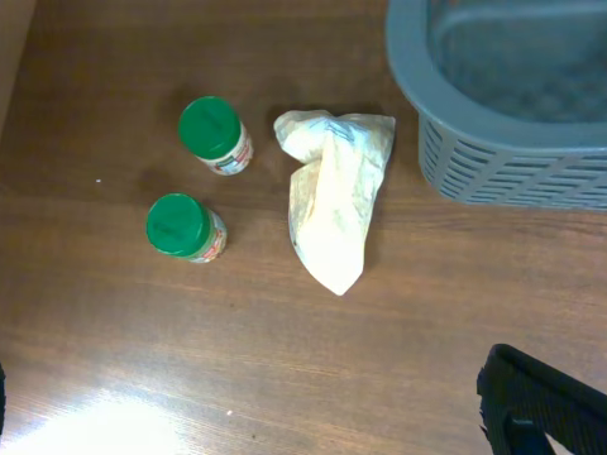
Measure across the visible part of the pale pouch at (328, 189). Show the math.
Actual span ≈ 17.8 cm
Edge pixels: (320, 282), (335, 118)
Span in pixels = sqrt((335 - 320)^2 + (282 - 118)^2) = 165 px
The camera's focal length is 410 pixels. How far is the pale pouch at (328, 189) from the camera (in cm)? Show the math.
Distance = focal length * actual span / span in pixels = 410 * 17.8 / 165 = 44.2 cm
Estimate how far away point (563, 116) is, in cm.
42.3
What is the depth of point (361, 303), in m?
0.452
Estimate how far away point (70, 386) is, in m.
0.514
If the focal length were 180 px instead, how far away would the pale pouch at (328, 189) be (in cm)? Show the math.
Distance = focal length * actual span / span in pixels = 180 * 17.8 / 165 = 19.4 cm
